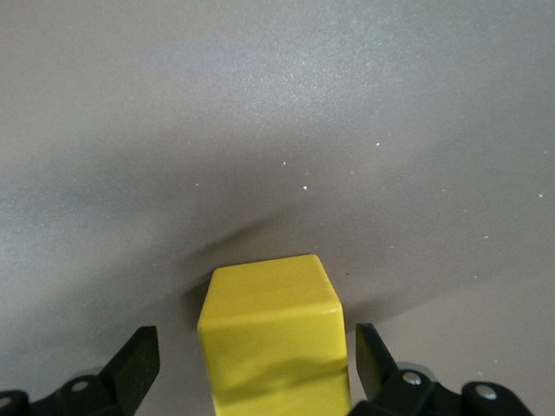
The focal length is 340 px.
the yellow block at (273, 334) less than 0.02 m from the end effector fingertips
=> no
